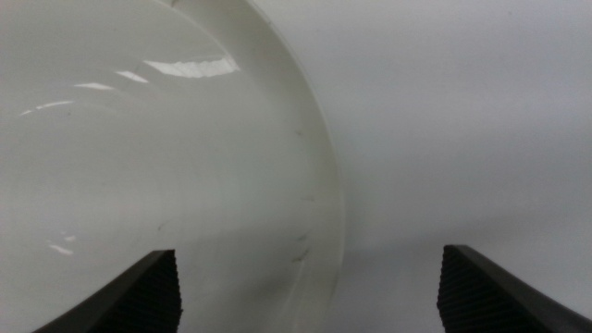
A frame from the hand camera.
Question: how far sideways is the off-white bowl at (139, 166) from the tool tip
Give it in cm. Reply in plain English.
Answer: 6.0cm to the left.

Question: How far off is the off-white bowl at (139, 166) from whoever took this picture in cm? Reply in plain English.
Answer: Looks like 14.4cm.

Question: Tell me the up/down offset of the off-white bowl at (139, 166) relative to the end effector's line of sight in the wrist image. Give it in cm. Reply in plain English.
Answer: 2.2cm up in the tool frame.

